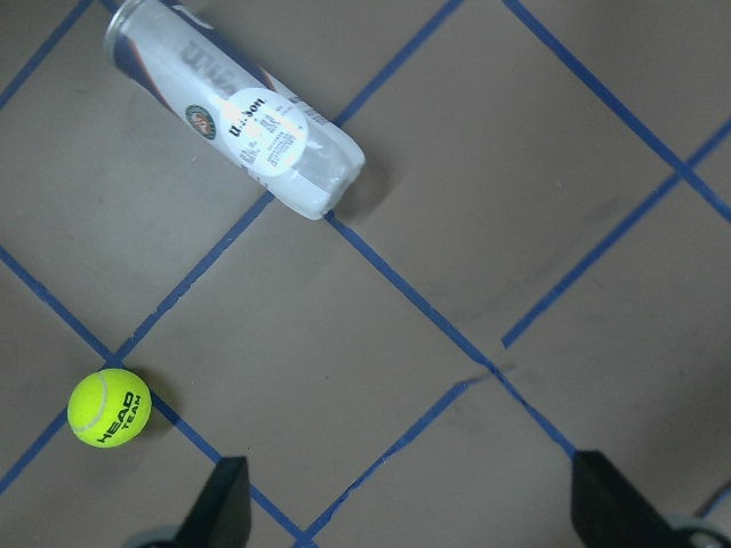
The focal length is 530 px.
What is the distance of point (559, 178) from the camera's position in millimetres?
461

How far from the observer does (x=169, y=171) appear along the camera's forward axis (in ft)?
1.57

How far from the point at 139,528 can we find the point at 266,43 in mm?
468

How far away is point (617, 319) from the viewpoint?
0.47 metres

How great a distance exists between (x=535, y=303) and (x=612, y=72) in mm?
208

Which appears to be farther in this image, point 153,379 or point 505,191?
point 153,379

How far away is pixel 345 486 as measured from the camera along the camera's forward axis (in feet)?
1.62

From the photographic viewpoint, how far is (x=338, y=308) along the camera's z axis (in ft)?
1.58

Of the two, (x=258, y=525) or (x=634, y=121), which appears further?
(x=258, y=525)

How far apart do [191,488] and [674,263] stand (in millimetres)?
486

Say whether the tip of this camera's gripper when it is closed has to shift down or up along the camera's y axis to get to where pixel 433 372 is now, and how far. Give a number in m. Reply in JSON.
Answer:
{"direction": "down", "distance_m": 0.030}

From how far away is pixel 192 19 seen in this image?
41.1 cm

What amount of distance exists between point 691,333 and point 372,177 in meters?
0.31

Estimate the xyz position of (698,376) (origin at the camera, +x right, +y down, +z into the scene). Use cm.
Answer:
(29.3, 8.9, 46.7)

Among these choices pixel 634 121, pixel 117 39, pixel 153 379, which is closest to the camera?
pixel 117 39

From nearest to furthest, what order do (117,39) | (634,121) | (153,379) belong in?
(117,39), (634,121), (153,379)

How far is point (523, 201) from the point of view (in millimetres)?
464

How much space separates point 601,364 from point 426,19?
339 millimetres

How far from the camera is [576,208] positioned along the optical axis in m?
0.46

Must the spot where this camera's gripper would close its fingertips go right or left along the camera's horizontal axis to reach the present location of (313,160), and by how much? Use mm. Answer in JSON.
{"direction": "left", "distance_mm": 52}

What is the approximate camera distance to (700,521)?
478 millimetres

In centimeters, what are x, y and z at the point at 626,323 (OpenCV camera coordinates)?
(22.9, 4.2, 46.8)

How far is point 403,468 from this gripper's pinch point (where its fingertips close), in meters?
0.35

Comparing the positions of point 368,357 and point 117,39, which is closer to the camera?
point 117,39

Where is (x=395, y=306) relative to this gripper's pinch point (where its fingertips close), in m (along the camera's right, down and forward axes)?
(0.014, -0.030, 0.318)

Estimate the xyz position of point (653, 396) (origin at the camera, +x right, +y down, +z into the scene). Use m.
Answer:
(0.255, 0.108, 0.471)

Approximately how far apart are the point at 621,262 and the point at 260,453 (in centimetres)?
37.0
